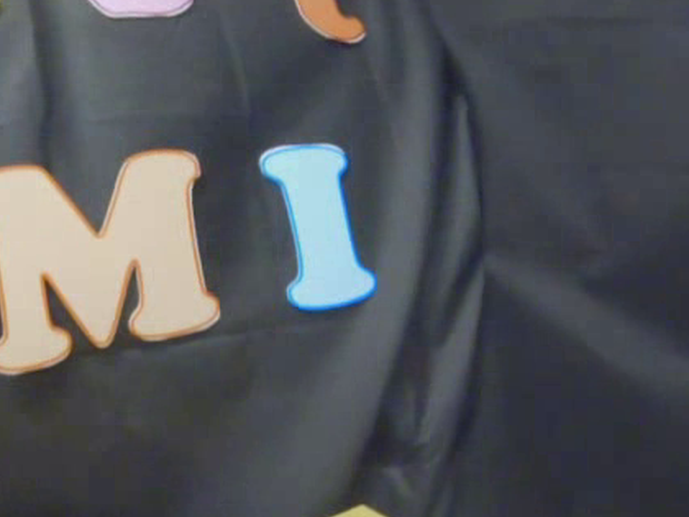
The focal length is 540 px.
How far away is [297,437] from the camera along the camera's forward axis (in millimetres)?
820

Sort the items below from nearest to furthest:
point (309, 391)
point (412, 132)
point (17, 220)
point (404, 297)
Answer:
point (17, 220)
point (309, 391)
point (404, 297)
point (412, 132)

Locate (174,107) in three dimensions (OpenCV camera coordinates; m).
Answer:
(-0.243, -0.279, 0.801)

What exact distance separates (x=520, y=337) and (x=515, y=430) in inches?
8.50

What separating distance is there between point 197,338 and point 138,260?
0.156 meters

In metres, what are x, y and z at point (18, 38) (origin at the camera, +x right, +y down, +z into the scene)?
(-0.435, -0.416, 0.662)

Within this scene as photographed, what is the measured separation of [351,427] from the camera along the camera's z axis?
2.887 feet

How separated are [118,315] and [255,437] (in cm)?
30.3

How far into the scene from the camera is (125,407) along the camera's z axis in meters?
0.657

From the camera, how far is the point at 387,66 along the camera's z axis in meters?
1.185

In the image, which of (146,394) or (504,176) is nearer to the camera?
(146,394)

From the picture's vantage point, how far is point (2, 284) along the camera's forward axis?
58.0 centimetres

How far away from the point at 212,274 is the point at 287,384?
0.232m

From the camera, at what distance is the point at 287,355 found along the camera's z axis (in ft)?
2.745

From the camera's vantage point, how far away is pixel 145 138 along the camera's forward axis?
29.78 inches

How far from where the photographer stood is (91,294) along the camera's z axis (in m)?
0.651

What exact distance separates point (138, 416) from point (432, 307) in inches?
25.24

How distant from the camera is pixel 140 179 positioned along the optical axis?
0.730 metres

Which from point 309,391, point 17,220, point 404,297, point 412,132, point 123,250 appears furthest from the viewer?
point 412,132

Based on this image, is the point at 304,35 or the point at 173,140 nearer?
the point at 173,140

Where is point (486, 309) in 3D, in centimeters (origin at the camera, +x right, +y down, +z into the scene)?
(32.9, 11.0, 119.2)

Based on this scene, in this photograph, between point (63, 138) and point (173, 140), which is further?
point (173, 140)

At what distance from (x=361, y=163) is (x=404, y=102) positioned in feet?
0.887
